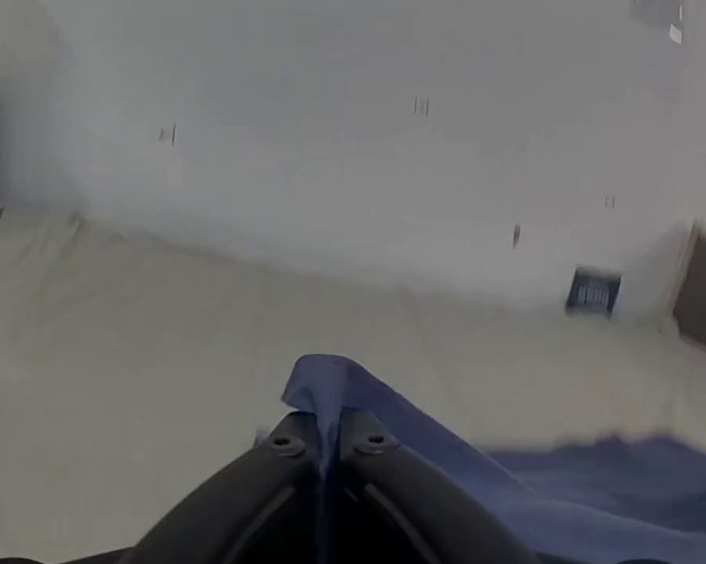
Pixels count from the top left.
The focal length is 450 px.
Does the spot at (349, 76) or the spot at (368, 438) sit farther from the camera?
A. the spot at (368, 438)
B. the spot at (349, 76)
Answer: B
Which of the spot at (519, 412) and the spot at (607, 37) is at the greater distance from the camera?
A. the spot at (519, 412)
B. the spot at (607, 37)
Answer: B
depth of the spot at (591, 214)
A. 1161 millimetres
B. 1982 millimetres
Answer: A
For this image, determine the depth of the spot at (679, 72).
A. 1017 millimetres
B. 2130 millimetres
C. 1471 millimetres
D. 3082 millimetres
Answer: A
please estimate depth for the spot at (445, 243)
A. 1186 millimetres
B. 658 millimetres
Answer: A
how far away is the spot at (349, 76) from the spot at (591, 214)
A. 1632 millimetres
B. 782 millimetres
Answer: B
